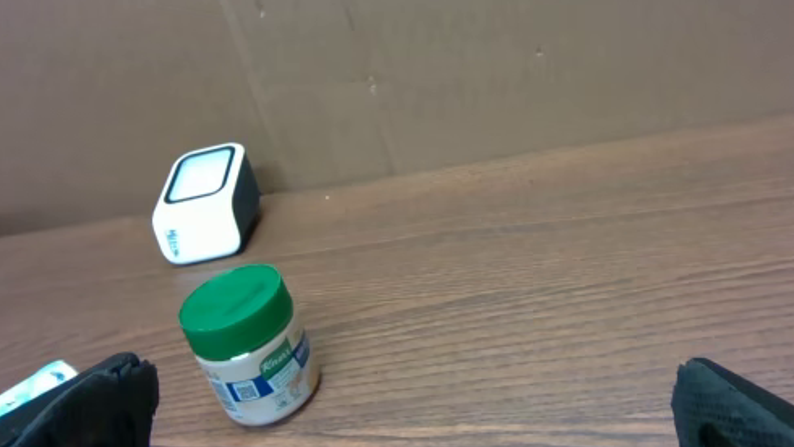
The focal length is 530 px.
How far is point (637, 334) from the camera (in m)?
0.334
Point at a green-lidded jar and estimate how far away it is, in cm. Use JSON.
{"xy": [240, 323], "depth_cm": 30.2}
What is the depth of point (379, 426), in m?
0.315
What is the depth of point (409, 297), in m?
0.424
